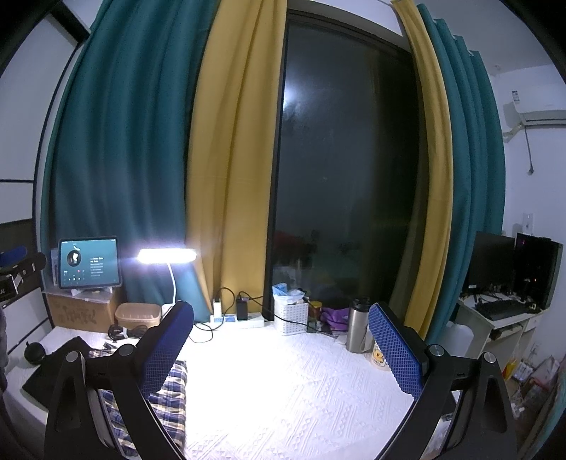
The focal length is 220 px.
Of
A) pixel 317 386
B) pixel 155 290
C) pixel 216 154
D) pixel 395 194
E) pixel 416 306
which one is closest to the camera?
pixel 317 386

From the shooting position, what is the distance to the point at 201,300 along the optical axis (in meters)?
0.687

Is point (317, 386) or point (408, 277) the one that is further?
point (408, 277)

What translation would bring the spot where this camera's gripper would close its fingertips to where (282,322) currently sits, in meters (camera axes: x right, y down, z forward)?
(0.003, 0.227, 0.556)

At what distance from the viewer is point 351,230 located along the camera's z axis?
2.755 feet

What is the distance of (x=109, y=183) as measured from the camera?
1.793ft

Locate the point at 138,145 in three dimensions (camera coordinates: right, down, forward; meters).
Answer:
(-0.466, -0.315, 0.551)

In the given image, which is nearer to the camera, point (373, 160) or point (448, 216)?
point (448, 216)

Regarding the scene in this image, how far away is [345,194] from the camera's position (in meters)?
0.816

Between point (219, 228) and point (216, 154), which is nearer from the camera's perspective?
point (216, 154)

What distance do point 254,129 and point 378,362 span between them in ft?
2.482

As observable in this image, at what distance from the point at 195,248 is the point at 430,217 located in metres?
0.850

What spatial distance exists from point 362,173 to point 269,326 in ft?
2.287

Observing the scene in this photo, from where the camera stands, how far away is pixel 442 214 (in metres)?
0.665

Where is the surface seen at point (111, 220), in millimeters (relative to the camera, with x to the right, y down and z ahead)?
(-589, -75, 589)

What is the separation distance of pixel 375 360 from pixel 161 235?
28.43 inches

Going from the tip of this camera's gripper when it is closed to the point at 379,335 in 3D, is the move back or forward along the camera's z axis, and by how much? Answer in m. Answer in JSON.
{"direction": "back", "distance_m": 0.034}

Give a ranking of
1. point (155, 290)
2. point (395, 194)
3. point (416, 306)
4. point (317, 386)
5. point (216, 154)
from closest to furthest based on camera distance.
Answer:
point (317, 386) < point (216, 154) < point (155, 290) < point (416, 306) < point (395, 194)

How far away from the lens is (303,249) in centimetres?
80.8

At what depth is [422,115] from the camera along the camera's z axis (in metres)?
0.714

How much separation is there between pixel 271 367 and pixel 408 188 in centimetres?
87.7

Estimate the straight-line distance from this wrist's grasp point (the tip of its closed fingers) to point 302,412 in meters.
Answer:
0.409

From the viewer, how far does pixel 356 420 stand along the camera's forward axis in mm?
328

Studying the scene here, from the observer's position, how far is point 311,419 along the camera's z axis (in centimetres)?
34.5

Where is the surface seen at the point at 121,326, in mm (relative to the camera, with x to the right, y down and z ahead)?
(-519, 273, 532)

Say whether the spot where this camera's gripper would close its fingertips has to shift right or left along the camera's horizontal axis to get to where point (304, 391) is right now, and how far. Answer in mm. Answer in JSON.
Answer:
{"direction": "right", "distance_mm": 56}

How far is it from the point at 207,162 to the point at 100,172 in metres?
0.410
